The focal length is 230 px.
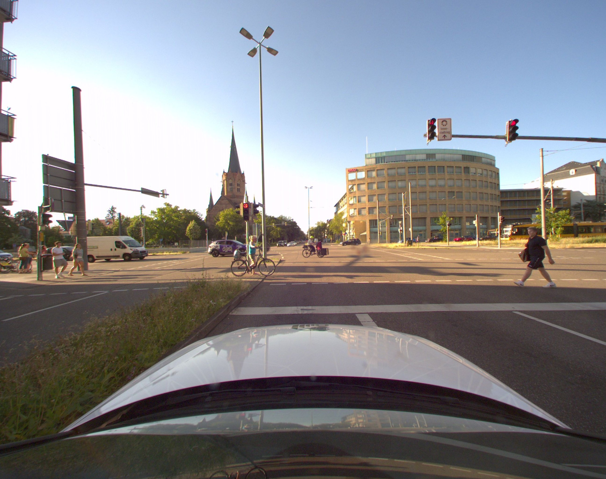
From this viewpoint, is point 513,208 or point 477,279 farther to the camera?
point 513,208

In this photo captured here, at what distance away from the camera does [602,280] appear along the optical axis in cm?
744

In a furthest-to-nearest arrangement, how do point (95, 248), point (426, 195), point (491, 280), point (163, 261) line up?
point (426, 195) > point (95, 248) > point (163, 261) > point (491, 280)

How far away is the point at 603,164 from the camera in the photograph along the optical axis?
249ft

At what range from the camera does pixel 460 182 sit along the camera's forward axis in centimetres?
6369

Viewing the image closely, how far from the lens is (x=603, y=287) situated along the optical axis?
631 cm

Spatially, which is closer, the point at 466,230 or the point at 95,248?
the point at 95,248

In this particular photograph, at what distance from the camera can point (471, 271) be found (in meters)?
9.29

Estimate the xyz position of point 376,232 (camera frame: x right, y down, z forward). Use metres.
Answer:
(20.06, -1.50, 65.10)

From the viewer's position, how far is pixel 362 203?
6564 cm

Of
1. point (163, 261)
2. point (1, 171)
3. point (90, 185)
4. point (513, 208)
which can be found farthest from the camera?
point (513, 208)

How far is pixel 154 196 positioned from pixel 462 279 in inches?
959

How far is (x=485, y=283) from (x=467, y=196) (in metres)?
70.7

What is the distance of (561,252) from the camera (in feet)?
54.3

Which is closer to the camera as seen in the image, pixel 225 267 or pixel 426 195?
pixel 225 267

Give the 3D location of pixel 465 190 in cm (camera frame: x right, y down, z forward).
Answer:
(4442, -1317, 6375)

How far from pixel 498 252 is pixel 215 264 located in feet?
70.1

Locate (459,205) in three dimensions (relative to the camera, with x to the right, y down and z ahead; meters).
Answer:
(42.61, -9.19, 63.52)

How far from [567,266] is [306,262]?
1240 cm

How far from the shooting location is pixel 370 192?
212 ft

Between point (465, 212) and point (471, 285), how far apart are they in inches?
2746

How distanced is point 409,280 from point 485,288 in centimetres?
202

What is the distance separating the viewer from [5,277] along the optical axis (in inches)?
486
